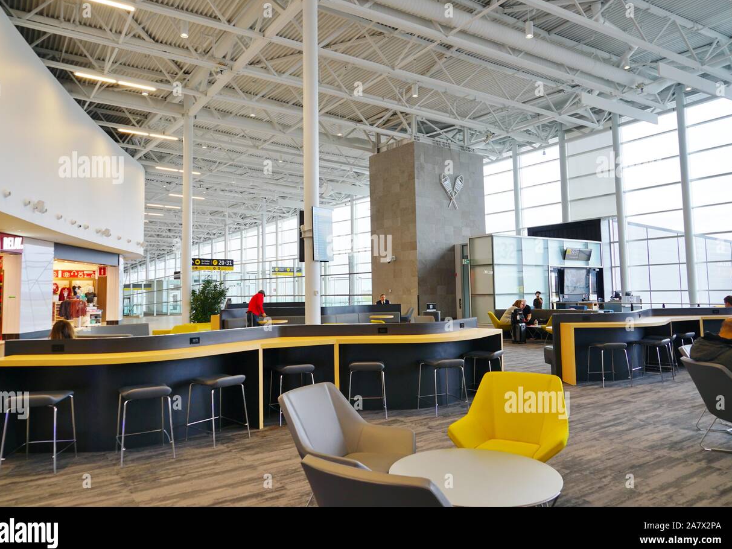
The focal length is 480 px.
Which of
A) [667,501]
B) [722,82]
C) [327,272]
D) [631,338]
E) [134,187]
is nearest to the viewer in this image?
[667,501]

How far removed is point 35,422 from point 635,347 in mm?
8522

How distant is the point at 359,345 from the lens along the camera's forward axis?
6019mm

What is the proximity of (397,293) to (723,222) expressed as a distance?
9.71 metres

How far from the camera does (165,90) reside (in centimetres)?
1266

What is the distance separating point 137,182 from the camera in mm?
17393

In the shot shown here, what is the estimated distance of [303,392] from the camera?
3.11m

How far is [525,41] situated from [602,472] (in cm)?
924

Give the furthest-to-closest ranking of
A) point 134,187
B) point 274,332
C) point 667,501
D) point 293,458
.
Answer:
1. point 134,187
2. point 274,332
3. point 293,458
4. point 667,501

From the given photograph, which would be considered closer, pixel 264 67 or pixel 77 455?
pixel 77 455

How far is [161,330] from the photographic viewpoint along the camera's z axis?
786 centimetres

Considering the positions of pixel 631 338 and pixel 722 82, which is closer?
pixel 631 338

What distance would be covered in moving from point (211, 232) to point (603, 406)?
35.0 m

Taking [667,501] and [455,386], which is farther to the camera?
[455,386]

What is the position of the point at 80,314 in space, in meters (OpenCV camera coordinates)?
(-9.48, 1.31, 15.64)

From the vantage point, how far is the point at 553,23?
442 inches

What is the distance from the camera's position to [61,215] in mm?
11222

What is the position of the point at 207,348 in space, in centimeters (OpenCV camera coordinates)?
(-160, 75, 477)

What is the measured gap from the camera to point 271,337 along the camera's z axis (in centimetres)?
571

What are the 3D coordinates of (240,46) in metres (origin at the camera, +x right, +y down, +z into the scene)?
(-2.84, -5.17, 10.73)

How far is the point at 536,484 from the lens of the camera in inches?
90.1

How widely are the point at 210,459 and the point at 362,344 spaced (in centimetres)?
239

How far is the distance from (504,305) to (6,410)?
13134 mm
